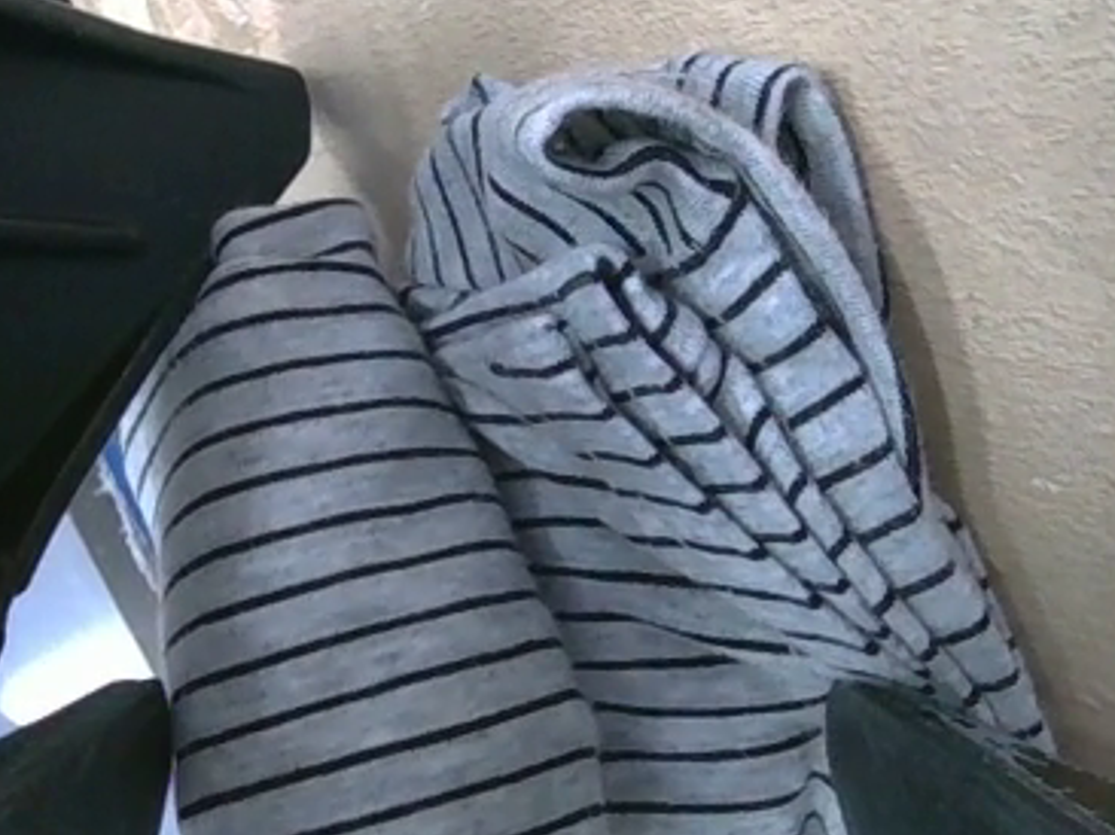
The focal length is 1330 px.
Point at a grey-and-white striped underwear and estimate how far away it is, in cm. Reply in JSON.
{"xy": [537, 516], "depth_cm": 14.0}
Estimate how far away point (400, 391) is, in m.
0.138
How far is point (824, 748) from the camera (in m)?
0.142
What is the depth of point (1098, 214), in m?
0.102
